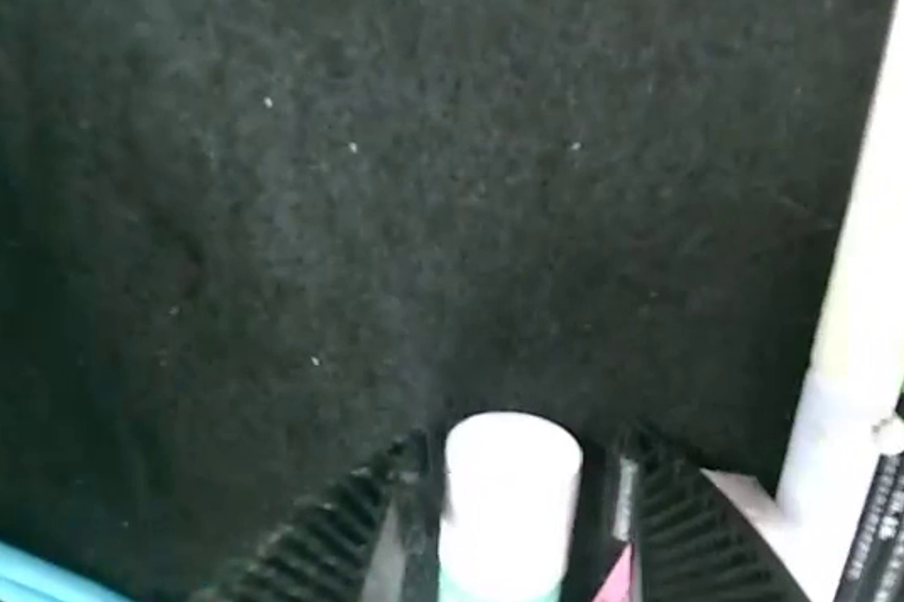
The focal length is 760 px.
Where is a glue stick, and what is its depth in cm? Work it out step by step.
Location: (512, 462)
Edge pixels: (439, 589), (557, 597)
Span in pixels = √((557 - 439)² + (597 - 589)²) = 118 px
True span ≈ 1.9 cm
Distance = focal length · true span / span in pixels = 760 · 1.9 / 118 = 12.2 cm
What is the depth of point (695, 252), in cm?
11.0
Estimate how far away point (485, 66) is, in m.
0.101
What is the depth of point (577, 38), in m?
0.099
